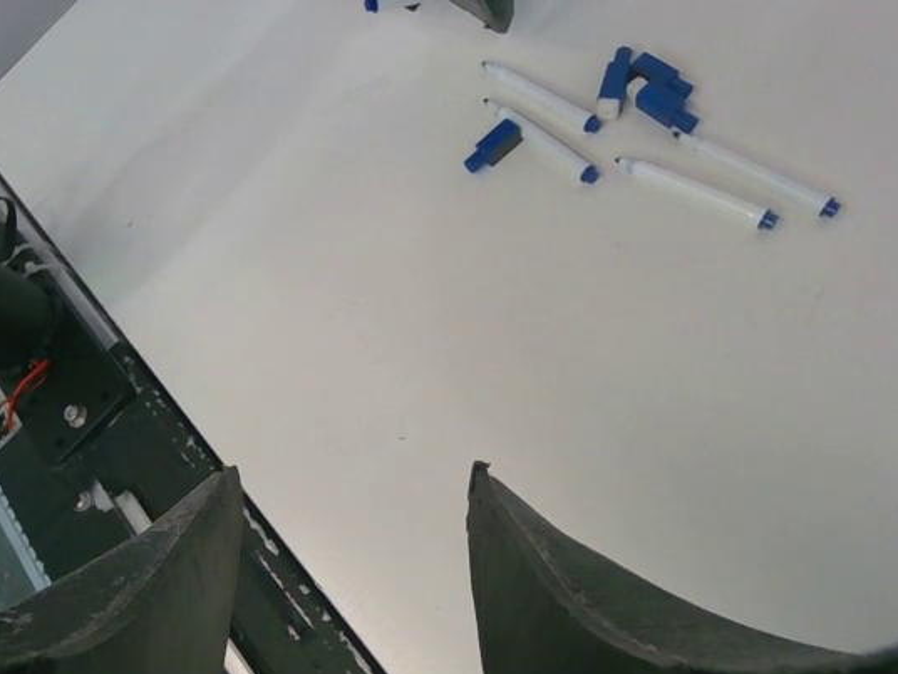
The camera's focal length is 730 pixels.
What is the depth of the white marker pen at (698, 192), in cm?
36.1
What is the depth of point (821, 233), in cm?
33.5
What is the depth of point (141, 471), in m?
0.42
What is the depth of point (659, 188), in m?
0.37
